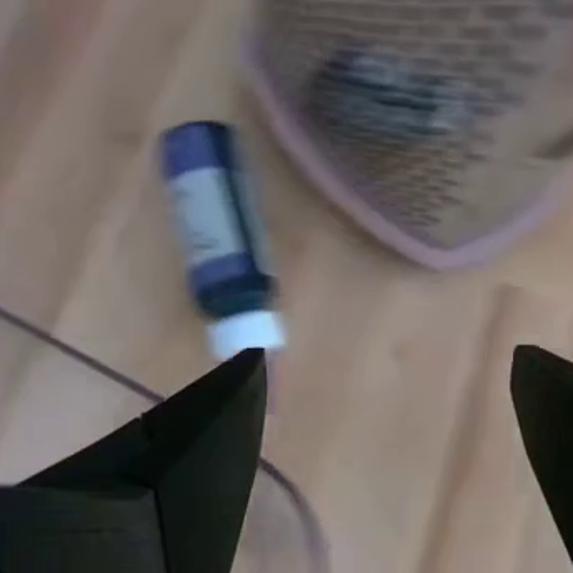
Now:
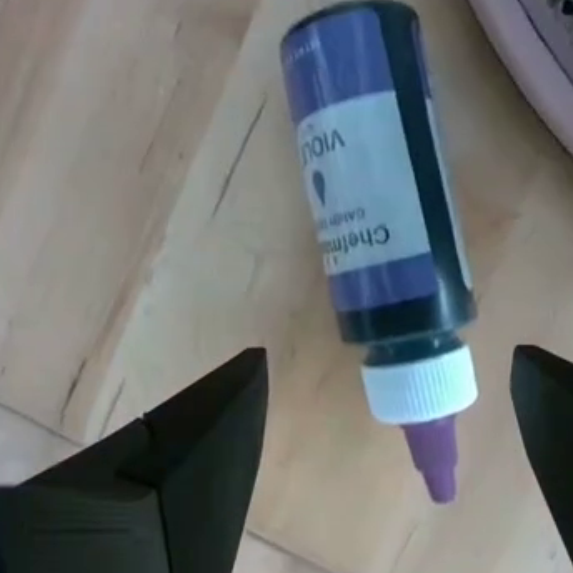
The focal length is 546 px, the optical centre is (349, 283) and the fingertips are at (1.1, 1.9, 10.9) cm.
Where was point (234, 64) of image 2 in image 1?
[131, 162]
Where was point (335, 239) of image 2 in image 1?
[187, 249]
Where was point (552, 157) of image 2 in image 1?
[326, 209]
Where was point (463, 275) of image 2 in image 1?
[263, 268]
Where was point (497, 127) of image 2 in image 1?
[293, 193]
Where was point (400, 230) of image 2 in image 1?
[221, 240]
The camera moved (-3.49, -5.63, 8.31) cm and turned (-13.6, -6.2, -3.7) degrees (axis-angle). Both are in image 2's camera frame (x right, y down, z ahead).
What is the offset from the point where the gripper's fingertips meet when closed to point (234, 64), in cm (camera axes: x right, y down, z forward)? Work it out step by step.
In image 1: (131, 162)
Lens distortion: small
Corrected for the turn = (131, 162) rotated by (13.6, 6.2, 3.7) degrees = (194, 10)
Shift in y = 10 - 64 = -54 px
Pixels from centre = 10 - 283 = -273 px
Depth = (focal length * move down - pixels from centre * move ahead) / shift = (546 * (-5.63) - (-273) * 8.31) / (-54) = (-3073.98 - (-2268.63)) / (-54) = -805.35 / (-54) = 14.9 cm
Right of the camera = (x - centre x) * depth / focal length = (234 - 349) * 14.9 / 546 = -3.1 cm
Down from the camera = (y - centre y) * depth / focal length = (64 - 283) * 14.9 / 546 = -6.0 cm
From the fingertips = (right, down, depth) - fingertips = (-3.1, -6.0, 14.9) - (1.1, 1.9, 10.9) = (-4.2, -7.9, 4.0) cm
Between the fingers? no
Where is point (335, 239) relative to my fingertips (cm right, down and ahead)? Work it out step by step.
In image 1: (187, 249)
Lens distortion: small
Corrected for the turn = (187, 249) rotated by (13.6, 6.2, 3.7) degrees = (251, 108)
Shift in y = 108 - 239 = -131 px
Pixels from centre = 108 - 283 = -175 px
Depth = (focal length * move down - pixels from centre * move ahead) / shift = (546 * (-5.63) - (-175) * 8.31) / (-131) = (-3073.98 - (-1454.25)) / (-131) = -1619.73 / (-131) = 12.4 cm
Right of the camera = (x - centre x) * depth / focal length = (335 - 349) * 12.4 / 546 = -0.3 cm
Down from the camera = (y - centre y) * depth / focal length = (239 - 283) * 12.4 / 546 = -1.0 cm
From the fingertips = (right, down, depth) - fingertips = (-0.3, -1.0, 12.4) - (1.1, 1.9, 10.9) = (-1.4, -2.9, 1.5) cm
Between the fingers? no
